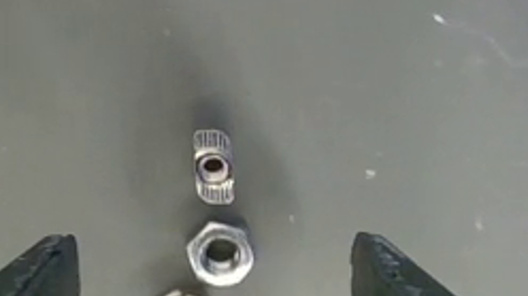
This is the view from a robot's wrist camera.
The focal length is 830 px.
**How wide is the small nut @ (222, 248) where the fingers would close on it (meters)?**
roughly 0.014 meters

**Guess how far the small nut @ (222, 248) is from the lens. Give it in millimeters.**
roughly 179 millimeters

